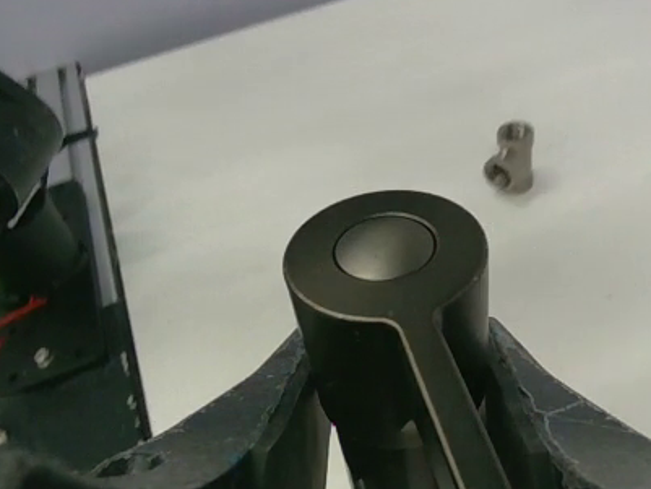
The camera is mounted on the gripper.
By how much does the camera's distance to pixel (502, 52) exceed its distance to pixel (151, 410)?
7.9 inches

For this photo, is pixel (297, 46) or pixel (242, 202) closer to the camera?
pixel (242, 202)

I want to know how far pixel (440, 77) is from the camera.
24.1 inches

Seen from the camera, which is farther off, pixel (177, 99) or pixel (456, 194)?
pixel (177, 99)

